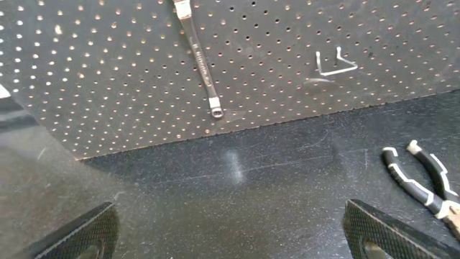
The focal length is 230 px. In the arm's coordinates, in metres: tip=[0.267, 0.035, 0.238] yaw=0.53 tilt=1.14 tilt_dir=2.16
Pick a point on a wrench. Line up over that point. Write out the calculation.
Wrench: at (201, 61)
Going straight down, the gripper lands: below the image
Gap right in the image ≈ -0.058 m
Gap up in the image ≈ 0.230 m
Image right, in the arm's axes = (cos(yaw), sin(yaw)) = (cos(0.53), sin(0.53)) = (0.863, 0.506)
Image up, in the arm's axes = (-sin(yaw), cos(yaw)) = (-0.506, 0.863)
Move = gap right * image right + gap up * image up = -0.058 * (0.863, 0.506) + 0.230 * (-0.506, 0.863) = (-0.166, 0.169) m
New position = tip + move = (0.267, 0.035) + (-0.166, 0.169) = (0.101, 0.204) m
Length of the move = sqrt((-0.166)^2 + 0.169^2) = 0.237 m
Lined up already (within 0.02 m)? 0.237 >= 0.02, so no
